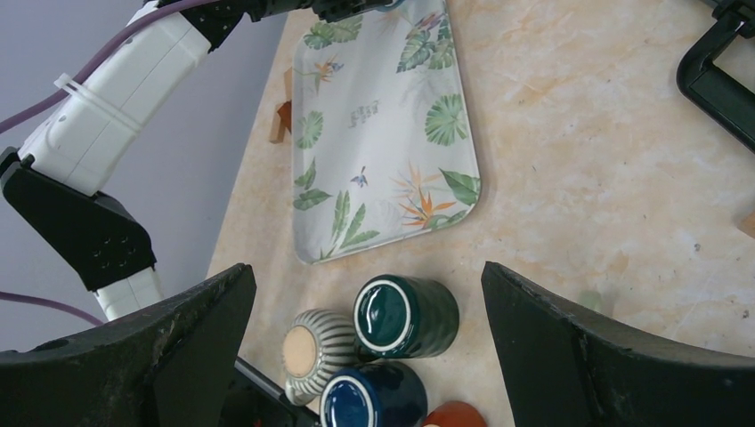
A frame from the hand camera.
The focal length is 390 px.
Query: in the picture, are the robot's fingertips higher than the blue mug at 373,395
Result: yes
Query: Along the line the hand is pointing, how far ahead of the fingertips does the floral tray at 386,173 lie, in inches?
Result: ~12.0 inches
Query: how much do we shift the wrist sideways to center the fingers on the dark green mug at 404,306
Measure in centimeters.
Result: right by 3.0 centimeters
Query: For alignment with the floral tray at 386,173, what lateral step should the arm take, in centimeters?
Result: right by 1.7 centimeters
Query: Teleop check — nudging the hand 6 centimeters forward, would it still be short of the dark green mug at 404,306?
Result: yes
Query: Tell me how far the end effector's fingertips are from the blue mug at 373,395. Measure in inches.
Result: ~10.5 inches
